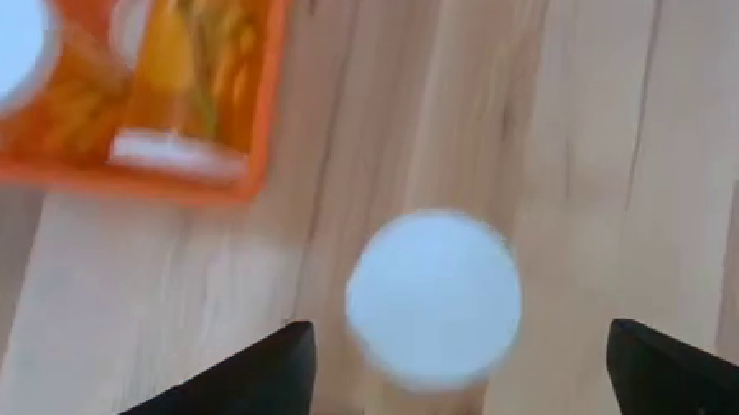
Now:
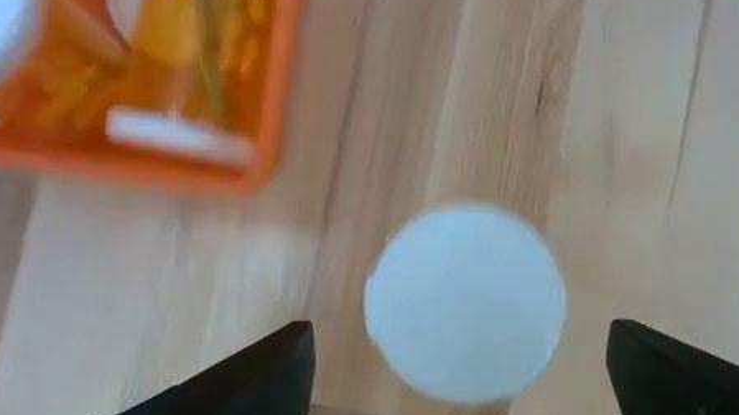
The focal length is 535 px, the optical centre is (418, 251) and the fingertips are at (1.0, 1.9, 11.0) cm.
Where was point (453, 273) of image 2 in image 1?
[425, 272]
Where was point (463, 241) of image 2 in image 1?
[436, 245]
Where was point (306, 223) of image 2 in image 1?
[295, 231]
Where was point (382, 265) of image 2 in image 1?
[363, 267]
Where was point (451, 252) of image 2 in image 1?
[423, 253]
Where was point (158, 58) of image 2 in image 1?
[158, 85]
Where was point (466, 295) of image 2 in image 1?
[437, 291]
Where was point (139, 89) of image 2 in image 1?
[140, 113]
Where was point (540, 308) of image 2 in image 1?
[501, 303]
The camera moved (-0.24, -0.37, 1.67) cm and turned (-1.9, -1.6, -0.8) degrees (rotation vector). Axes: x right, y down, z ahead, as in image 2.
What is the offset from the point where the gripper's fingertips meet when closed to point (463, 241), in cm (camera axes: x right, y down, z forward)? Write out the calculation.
Same point in image 1: (436, 245)
Lens distortion: small
Without the rotation = (436, 245) rotated by (1.9, 1.6, 0.8) degrees = (451, 228)
Parallax in y = 228 − 241 = -13 px
Pixels from centre = 228 − 251 = -23 px
Depth = (focal length × move down − pixels from centre × move ahead) / parallax = (535 × (-0.37) − (-23) × 1.67) / (-13) = (-197.95 − (-38.41)) / (-13) = -159.54 / (-13) = 12.3 cm
Right of the camera = (x − centre x) × depth / focal length = (463 − 418) × 12.3 / 535 = 1.0 cm
Down from the camera = (y − centre y) × depth / focal length = (241 − 251) × 12.3 / 535 = -0.2 cm
From the fingertips = (right, down, depth) − fingertips = (1.0, -0.2, 12.3) − (1.0, 1.9, 11.0) = (0.0, -2.1, 1.3) cm
Would the fingertips close on that exact spot? no
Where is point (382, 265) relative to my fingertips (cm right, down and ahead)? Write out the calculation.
Same point in image 1: (363, 267)
Lens distortion: small
Without the rotation = (363, 267) rotated by (1.9, 1.6, 0.8) degrees = (378, 249)
Parallax in y = 249 − 265 = -16 px
Pixels from centre = 249 − 251 = -2 px
Depth = (focal length × move down − pixels from centre × move ahead) / parallax = (535 × (-0.37) − (-2) × 1.67) / (-16) = (-197.95 − (-3.34)) / (-16) = -194.61 / (-16) = 12.2 cm
Right of the camera = (x − centre x) × depth / focal length = (382 − 418) × 12.2 / 535 = -0.8 cm
Down from the camera = (y − centre y) × depth / focal length = (265 − 251) × 12.2 / 535 = 0.3 cm
From the fingertips = (right, down, depth) − fingertips = (-0.8, 0.3, 12.2) − (1.0, 1.9, 11.0) = (-1.8, -1.6, 1.2) cm
Would the fingertips close on that exact spot? no
